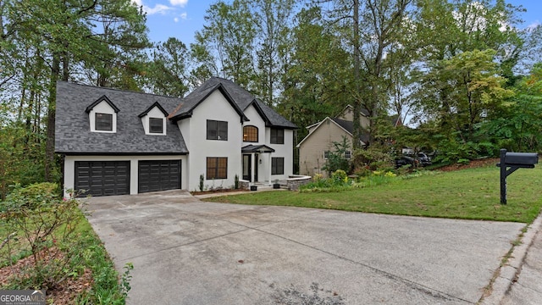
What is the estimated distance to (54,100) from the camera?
55.6 ft

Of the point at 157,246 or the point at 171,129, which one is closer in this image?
the point at 157,246

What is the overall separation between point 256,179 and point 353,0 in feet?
49.2

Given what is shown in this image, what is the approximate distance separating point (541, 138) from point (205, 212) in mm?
21100

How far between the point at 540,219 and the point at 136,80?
2767 cm

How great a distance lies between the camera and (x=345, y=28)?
57.0ft

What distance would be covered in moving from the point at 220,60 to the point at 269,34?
6.07 metres

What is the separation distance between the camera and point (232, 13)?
87.3 feet

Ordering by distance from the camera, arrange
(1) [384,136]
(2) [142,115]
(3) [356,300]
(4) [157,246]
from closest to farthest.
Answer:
1. (3) [356,300]
2. (4) [157,246]
3. (2) [142,115]
4. (1) [384,136]

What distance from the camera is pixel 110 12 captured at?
17.1 meters

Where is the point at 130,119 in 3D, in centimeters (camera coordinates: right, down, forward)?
(-854, -199, 1527)

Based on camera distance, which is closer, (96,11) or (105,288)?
(105,288)

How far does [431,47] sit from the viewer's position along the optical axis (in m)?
20.2

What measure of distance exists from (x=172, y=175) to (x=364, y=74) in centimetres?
1545

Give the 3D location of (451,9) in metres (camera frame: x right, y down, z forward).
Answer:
(15.30, -12.07, 21.20)

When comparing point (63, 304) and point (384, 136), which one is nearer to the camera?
point (63, 304)

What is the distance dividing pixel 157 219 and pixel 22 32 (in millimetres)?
16735

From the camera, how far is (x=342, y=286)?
3.24 meters

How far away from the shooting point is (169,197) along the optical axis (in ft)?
42.4

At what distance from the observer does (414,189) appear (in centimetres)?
981

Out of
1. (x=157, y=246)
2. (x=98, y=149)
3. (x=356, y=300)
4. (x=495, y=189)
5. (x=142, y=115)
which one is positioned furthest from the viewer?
(x=142, y=115)

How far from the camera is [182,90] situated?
2905cm

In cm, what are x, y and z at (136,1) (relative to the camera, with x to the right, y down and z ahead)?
(-1043, -1174, 1947)
